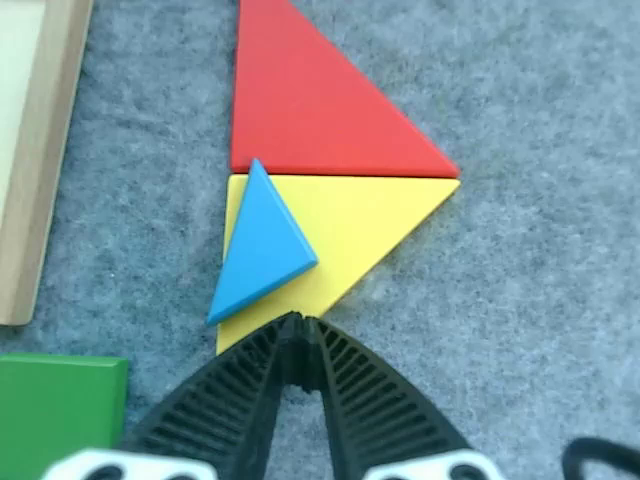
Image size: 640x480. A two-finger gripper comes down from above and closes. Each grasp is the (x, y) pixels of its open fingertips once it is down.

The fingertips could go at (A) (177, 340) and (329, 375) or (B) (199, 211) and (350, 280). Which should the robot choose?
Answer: B

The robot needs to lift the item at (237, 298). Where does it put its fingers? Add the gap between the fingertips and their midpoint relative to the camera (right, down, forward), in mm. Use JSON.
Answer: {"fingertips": [[195, 231], [359, 271]], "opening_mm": 47, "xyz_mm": [-15, 3, 125]}

